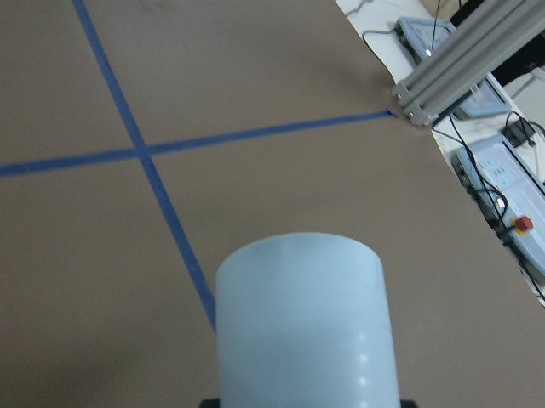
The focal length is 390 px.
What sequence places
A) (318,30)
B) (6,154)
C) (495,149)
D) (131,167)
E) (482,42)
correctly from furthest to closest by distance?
(495,149)
(318,30)
(482,42)
(131,167)
(6,154)

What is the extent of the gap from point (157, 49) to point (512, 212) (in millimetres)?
655

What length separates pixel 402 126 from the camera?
531 mm

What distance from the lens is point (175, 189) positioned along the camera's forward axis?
31.9cm

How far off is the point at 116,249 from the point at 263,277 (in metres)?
0.177

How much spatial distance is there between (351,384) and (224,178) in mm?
250

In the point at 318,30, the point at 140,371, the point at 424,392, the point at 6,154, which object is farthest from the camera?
the point at 318,30

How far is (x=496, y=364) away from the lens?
0.398 metres

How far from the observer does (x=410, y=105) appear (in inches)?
20.90

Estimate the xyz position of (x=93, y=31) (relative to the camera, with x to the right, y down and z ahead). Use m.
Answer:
(-0.165, -0.156, 0.359)

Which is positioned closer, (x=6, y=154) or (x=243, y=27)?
(x=6, y=154)

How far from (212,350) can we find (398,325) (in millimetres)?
181

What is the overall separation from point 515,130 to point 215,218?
88.7 centimetres

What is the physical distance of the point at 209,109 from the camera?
1.248 ft

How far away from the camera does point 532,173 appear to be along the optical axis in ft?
2.725

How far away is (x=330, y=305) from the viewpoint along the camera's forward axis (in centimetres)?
12.5

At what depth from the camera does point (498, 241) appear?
50.6 cm

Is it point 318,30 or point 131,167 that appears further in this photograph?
point 318,30

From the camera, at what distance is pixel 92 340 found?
240 millimetres

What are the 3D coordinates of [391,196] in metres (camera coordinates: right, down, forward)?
(0.134, -0.007, 0.447)

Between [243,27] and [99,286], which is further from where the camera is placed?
[243,27]

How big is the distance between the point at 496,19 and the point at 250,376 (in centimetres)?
46.9

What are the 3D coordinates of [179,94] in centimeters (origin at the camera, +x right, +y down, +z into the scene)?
(-8.9, -10.2, 37.0)
